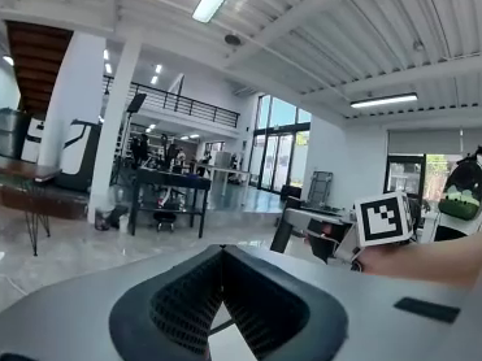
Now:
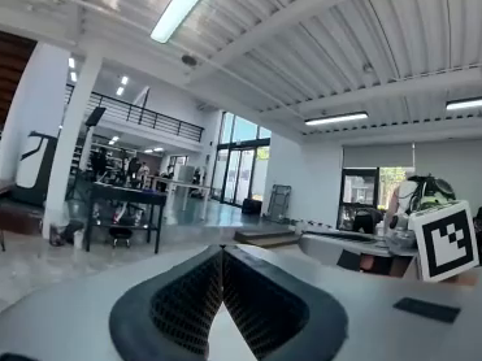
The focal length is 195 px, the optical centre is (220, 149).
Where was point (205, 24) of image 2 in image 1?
[248, 1]
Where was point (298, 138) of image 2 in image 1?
[340, 122]
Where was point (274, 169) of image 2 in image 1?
[315, 155]
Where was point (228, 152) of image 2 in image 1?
[265, 138]
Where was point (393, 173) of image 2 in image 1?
[436, 162]
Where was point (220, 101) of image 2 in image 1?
[261, 84]
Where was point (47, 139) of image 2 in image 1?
[90, 126]
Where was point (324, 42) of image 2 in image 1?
[373, 17]
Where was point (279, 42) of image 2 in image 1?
[326, 18]
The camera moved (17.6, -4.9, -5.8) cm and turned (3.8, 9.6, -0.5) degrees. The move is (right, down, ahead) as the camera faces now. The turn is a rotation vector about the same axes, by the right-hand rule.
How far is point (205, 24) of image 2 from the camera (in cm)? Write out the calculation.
Same point in image 1: (248, 1)
Lens distortion: too large to triangulate
Depth by eye ≈ 208.6 cm
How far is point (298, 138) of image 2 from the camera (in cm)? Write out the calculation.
Same point in image 1: (340, 122)
Lens distortion: too large to triangulate
Depth by eye ≈ 504.3 cm
